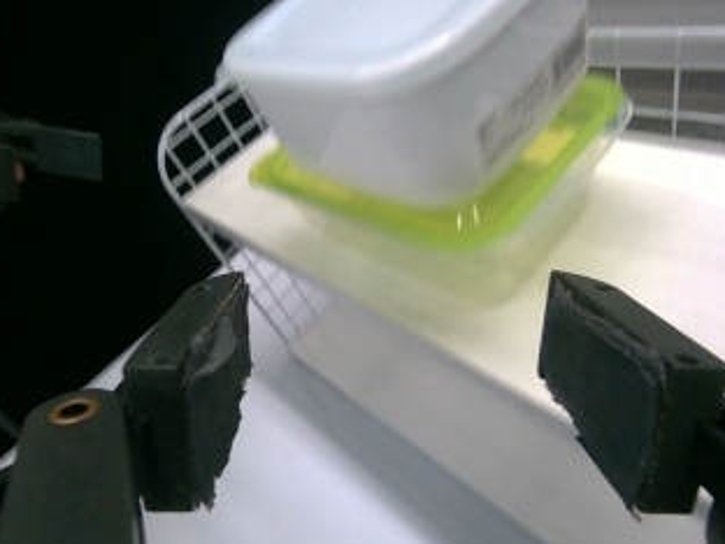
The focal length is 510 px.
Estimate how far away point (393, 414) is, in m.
0.413
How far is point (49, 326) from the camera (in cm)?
95.4
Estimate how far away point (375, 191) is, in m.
0.206
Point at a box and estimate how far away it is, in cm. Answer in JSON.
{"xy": [405, 89], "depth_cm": 15.1}
